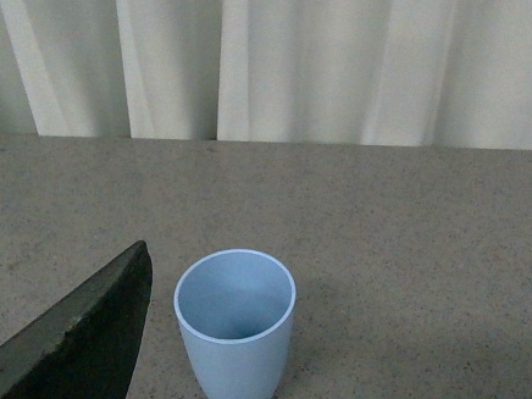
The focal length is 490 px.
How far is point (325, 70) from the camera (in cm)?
66.6
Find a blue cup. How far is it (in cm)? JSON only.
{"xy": [234, 300], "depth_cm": 36.5}
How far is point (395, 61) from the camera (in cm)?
63.3
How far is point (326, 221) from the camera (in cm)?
55.2
